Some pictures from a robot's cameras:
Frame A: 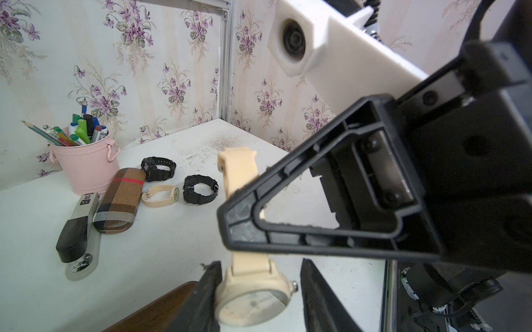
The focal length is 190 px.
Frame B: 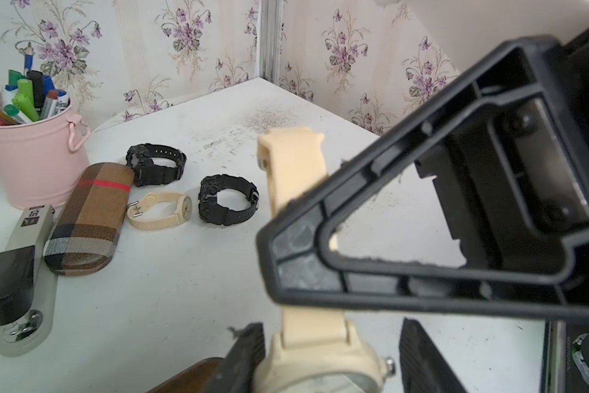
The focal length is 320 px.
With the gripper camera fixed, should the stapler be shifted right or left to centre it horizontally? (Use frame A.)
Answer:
right
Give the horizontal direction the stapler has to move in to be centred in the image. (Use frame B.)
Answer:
right
